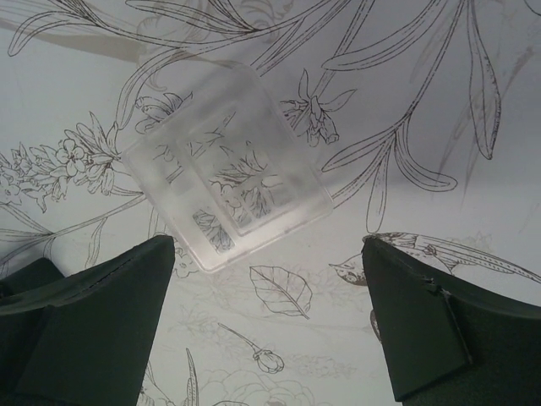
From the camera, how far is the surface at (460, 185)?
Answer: 0.172 meters
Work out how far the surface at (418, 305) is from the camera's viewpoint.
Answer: 0.096 meters
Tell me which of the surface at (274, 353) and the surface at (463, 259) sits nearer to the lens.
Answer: the surface at (463, 259)
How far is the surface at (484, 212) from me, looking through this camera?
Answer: 0.175 meters
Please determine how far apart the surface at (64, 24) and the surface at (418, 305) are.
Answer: 0.220 meters
